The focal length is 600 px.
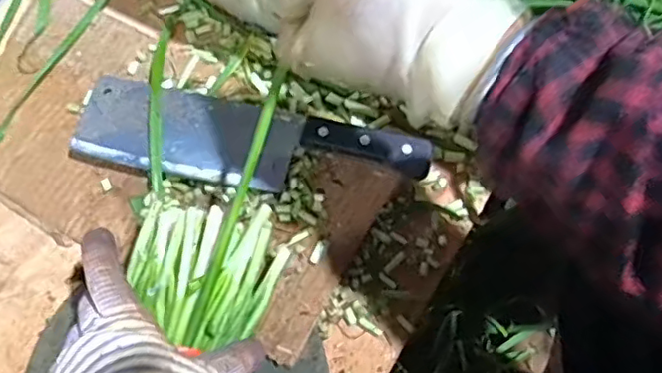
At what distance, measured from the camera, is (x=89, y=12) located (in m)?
0.53

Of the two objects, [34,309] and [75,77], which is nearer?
[34,309]

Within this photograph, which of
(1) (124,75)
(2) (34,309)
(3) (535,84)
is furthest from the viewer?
(1) (124,75)

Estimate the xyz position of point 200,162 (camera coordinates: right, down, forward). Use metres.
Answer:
(-0.098, -0.018, 0.457)

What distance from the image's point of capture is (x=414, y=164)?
1.455ft

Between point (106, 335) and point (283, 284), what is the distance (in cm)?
13.6

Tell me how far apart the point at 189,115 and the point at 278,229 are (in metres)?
0.12

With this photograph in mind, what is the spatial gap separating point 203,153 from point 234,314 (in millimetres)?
134

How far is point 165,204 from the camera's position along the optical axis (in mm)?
453

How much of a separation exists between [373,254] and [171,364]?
0.17 m

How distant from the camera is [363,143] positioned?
1.479 ft

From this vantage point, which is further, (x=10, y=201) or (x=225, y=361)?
(x=10, y=201)

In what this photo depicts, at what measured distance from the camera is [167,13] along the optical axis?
20.74 inches

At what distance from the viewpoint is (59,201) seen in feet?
1.54

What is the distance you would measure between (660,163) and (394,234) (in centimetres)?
23.3

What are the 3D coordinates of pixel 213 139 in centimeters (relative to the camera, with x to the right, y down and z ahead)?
(-9.1, -3.7, 46.9)

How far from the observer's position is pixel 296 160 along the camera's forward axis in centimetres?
46.5

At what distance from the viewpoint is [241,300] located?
392 mm

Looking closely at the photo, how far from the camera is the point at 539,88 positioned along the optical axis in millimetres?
252

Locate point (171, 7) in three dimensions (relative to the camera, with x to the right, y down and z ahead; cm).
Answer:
(-14.0, -15.7, 53.1)

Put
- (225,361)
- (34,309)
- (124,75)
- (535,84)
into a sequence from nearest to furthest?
(535,84), (225,361), (34,309), (124,75)

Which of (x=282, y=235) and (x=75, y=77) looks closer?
(x=282, y=235)

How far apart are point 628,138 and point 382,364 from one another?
0.813 ft
